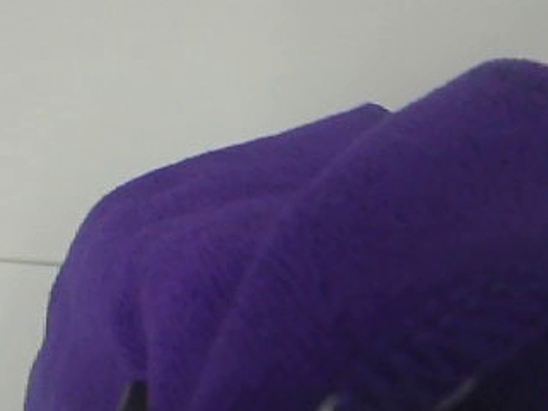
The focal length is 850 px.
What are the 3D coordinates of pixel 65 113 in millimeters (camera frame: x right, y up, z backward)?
(-153, 68, -619)

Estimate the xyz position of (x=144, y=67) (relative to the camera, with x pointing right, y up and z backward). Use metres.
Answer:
(-0.098, 0.104, -0.639)

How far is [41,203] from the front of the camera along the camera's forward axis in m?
0.583

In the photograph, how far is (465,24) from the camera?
65.0 centimetres

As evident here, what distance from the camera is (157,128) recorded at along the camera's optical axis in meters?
0.613

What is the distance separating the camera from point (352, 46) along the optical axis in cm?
64.6

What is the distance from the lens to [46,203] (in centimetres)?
58.3

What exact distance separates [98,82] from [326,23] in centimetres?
17.7

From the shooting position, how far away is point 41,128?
61.3 cm

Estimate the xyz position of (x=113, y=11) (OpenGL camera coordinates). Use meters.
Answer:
(-0.126, 0.153, -0.665)

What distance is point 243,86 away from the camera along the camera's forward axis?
2.072ft

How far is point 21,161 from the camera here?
59.9 cm

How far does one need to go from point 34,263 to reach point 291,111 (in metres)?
0.212

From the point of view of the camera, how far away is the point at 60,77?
2.081 feet

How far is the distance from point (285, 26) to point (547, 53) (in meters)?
0.189
